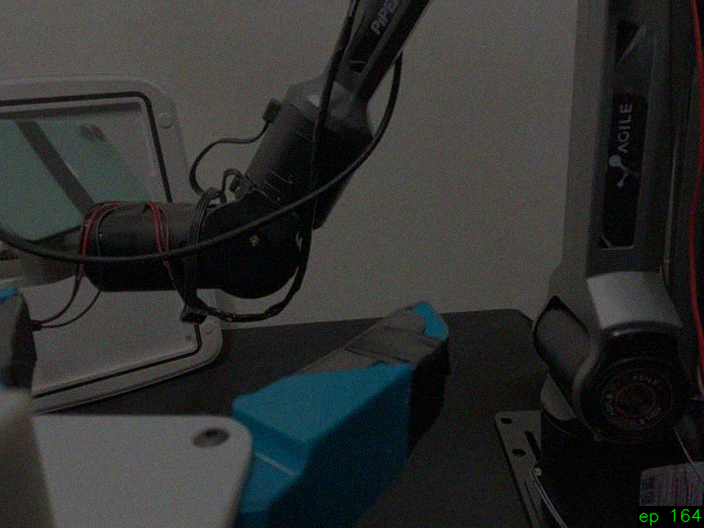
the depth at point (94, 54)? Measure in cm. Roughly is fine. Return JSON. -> {"value_cm": 64}
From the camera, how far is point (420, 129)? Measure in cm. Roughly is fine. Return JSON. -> {"value_cm": 68}
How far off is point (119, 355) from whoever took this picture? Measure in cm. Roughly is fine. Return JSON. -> {"value_cm": 61}
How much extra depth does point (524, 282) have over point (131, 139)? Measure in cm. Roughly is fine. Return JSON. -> {"value_cm": 19}
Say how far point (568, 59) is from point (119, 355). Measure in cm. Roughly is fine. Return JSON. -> {"value_cm": 69}
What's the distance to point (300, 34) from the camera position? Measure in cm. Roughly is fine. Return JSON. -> {"value_cm": 64}
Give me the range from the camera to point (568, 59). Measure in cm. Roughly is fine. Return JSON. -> {"value_cm": 66}
